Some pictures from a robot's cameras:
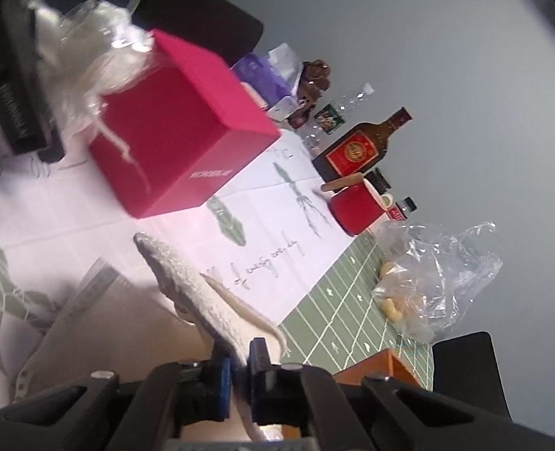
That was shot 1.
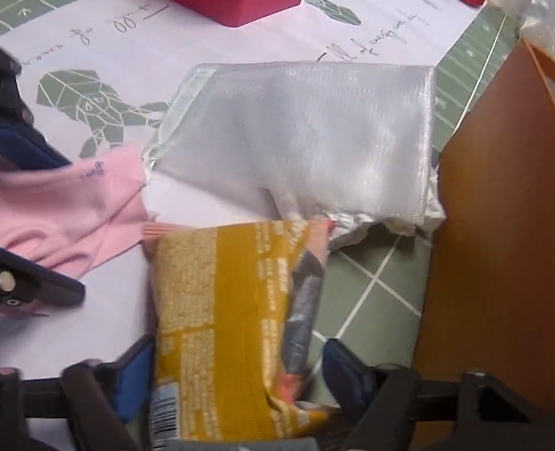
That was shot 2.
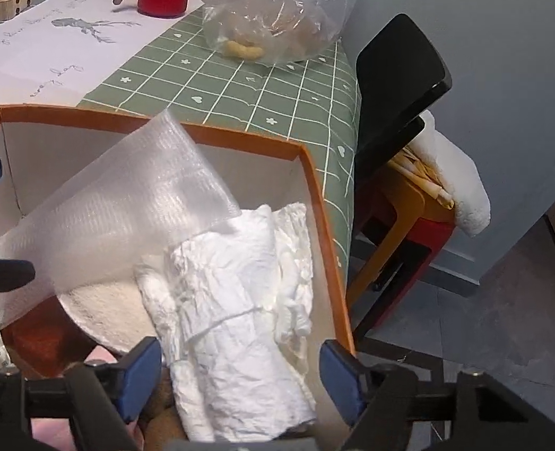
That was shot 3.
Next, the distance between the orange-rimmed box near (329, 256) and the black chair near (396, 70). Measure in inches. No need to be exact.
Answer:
19
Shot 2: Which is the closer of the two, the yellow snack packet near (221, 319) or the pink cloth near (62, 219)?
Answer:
yellow snack packet
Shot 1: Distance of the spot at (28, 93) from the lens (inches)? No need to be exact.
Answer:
5
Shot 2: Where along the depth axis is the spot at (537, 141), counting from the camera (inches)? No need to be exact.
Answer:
6
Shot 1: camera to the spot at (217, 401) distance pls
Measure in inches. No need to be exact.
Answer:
4
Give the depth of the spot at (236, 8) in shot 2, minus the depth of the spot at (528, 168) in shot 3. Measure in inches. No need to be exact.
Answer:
-30
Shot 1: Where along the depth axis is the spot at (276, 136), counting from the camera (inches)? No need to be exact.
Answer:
14
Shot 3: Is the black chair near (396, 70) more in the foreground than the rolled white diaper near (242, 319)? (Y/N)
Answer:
N
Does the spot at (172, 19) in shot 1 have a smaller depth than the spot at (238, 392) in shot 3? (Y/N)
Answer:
N
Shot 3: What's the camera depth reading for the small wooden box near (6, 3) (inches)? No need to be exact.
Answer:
20
